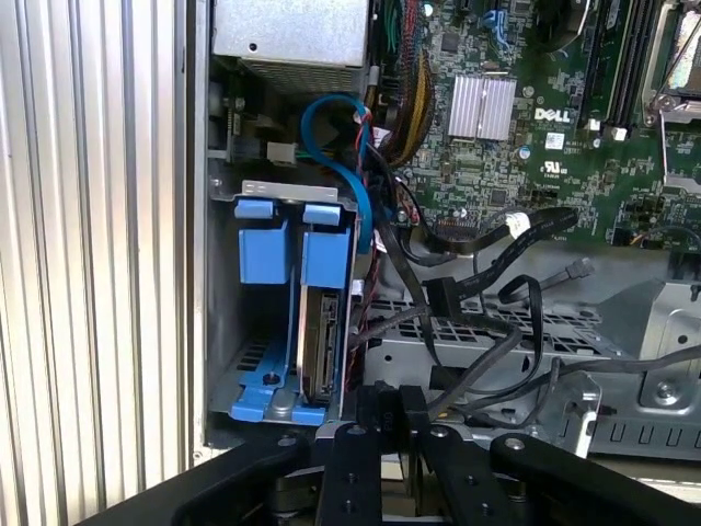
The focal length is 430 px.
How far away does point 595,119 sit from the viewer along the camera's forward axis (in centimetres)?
29.6

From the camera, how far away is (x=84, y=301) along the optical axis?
0.378 metres

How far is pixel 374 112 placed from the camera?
0.308 m

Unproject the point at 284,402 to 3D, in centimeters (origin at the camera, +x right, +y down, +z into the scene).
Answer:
(-3.6, 7.2, 23.3)

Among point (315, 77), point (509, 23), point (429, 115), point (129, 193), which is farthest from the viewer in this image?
point (129, 193)

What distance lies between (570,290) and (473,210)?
0.111 meters

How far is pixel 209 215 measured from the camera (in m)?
0.203

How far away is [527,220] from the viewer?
236 millimetres

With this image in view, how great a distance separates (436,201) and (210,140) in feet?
0.601

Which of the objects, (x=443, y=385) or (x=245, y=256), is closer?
(x=245, y=256)

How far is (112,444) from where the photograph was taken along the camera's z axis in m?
0.408

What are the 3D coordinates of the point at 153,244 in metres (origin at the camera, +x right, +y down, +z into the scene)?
(-0.168, -0.020, 0.366)

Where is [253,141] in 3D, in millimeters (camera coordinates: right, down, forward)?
(-47, -61, 208)

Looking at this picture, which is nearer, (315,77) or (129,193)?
(315,77)

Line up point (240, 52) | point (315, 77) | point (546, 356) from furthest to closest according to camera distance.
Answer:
point (546, 356), point (315, 77), point (240, 52)

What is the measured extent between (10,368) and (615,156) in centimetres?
54.7

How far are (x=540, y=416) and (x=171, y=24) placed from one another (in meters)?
0.381

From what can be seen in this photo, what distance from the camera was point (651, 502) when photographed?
0.081 m

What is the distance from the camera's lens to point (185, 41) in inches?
12.97

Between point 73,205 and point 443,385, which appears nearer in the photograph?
point 443,385

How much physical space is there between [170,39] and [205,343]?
0.253 meters

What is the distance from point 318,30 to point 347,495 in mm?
167

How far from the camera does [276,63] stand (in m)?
0.178
